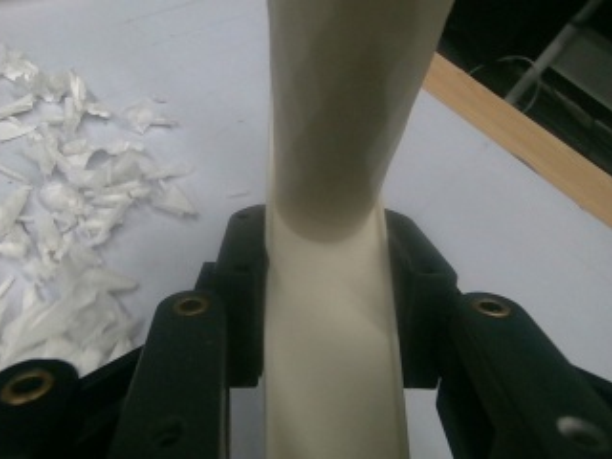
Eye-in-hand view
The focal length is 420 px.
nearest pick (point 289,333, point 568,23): point 289,333
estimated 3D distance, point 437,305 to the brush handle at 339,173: 31 mm
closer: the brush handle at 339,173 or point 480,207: the brush handle at 339,173
